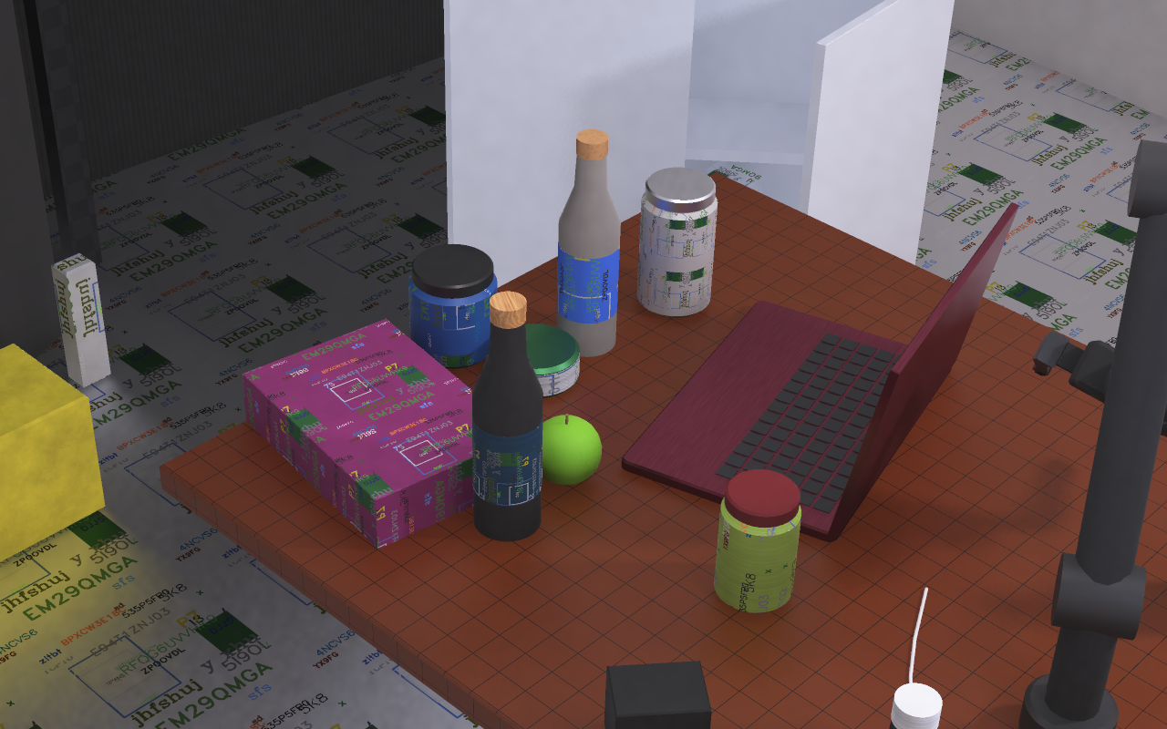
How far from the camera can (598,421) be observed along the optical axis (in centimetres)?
180.5

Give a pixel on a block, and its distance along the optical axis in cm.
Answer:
(656,696), 142.2 cm

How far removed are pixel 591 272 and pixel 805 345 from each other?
0.233 m

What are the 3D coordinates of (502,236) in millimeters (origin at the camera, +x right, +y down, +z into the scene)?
(-116, -184, 2736)

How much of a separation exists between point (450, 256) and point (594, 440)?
0.270m

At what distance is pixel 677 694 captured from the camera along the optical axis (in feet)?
4.672

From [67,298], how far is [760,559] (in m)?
1.843

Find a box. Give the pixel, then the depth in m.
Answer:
(370, 428), 1.694 m

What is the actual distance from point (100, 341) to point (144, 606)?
59.1 centimetres

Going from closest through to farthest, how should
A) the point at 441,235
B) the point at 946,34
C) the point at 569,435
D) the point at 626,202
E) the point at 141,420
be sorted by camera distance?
the point at 569,435
the point at 946,34
the point at 626,202
the point at 141,420
the point at 441,235

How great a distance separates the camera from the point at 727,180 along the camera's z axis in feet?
7.178

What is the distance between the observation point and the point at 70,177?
336.7 centimetres

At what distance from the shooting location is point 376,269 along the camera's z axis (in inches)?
138.34

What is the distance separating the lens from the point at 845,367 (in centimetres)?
186.5

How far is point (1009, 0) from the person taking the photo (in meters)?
4.284

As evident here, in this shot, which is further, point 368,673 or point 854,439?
point 368,673

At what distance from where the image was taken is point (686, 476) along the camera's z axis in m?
1.721

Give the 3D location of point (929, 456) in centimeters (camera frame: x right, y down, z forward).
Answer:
(32.2, 8.6, 177.3)

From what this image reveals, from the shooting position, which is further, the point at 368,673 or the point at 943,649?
the point at 368,673
